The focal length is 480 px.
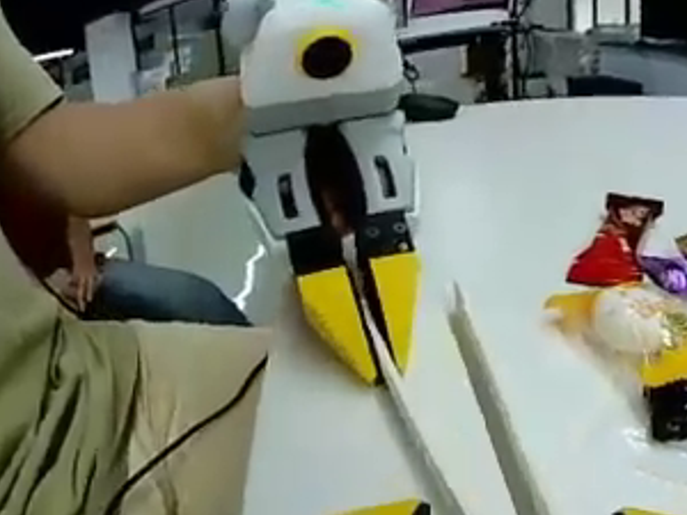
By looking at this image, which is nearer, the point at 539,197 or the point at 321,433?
the point at 321,433

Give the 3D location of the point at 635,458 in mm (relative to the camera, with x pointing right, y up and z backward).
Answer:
(87, -64, -120)

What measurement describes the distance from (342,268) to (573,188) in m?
0.223

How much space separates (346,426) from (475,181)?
10.29 inches

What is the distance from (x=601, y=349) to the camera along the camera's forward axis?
16.9 cm

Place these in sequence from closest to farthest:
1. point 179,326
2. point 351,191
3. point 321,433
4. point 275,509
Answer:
point 275,509 < point 321,433 < point 351,191 < point 179,326

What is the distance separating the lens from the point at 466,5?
86.8cm

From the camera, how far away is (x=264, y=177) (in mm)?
222

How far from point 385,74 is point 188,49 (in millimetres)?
5992

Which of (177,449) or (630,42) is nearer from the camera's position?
(177,449)

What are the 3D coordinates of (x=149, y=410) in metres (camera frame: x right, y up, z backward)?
(-0.153, -0.106, -0.331)

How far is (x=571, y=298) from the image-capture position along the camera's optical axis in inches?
7.28

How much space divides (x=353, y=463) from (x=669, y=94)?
101.53 inches

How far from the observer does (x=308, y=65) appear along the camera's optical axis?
20.0 cm

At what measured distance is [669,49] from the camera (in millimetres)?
2015

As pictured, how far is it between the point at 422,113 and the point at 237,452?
1.568 ft

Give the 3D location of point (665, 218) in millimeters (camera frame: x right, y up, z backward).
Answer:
(203, 29, -259)

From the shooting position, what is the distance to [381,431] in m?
0.163

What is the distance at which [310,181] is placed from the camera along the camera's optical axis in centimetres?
23.1

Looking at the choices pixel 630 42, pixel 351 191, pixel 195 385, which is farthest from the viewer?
pixel 630 42

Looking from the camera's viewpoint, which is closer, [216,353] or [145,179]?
[145,179]

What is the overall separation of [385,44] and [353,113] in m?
0.039

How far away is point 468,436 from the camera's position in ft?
0.493
